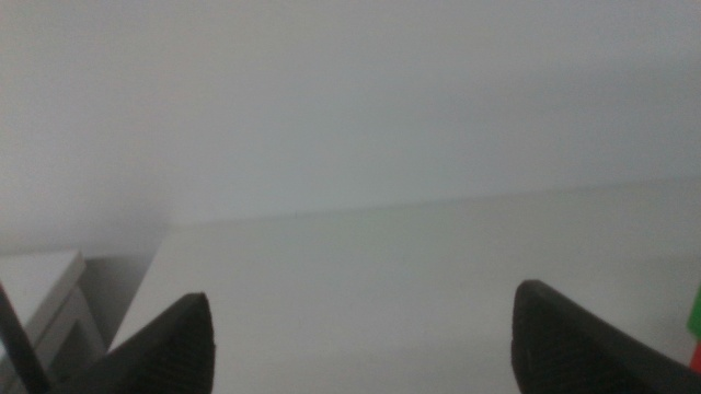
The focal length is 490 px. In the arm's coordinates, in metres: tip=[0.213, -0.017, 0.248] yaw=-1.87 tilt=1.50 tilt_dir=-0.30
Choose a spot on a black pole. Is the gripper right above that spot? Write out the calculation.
Black pole: pixel (18, 348)
Where the gripper would land: below the image
Error right in the image ≈ -0.305 m
Error up in the image ≈ 0.239 m
Image right, in the arm's axes = (cos(yaw), sin(yaw)) = (cos(-1.87), sin(-1.87)) = (-0.295, -0.956)
Image up, in the arm's axes = (-sin(yaw), cos(yaw)) = (0.956, -0.295)
Move = error right · image right + error up · image up = -0.305 · (-0.295, -0.956) + 0.239 · (0.956, -0.295) = (0.318, 0.221) m
New position = tip + move = (0.213, -0.017) + (0.318, 0.221) = (0.531, 0.204) m
Distance to move = √(0.318² + 0.221²) = 0.387 m
Lined up (within 0.02 m)? 0.387 ≥ 0.02, so no
